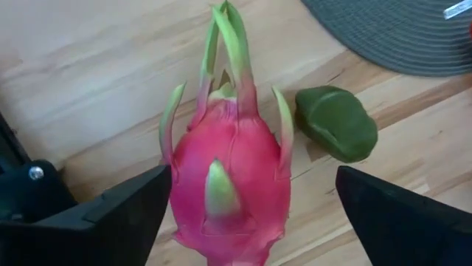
Starting your eye at the green fruit seen at (333, 120) in the image and moving it to the pink dragon fruit seen at (228, 159), does your gaze move right or left?
=> left
To wedge a folded napkin into the gap between the pink dragon fruit seen at (228, 159) and the green fruit seen at (333, 120), which side of the pink dragon fruit seen at (228, 159) should it go against, from the camera's view: right or left?
=> right
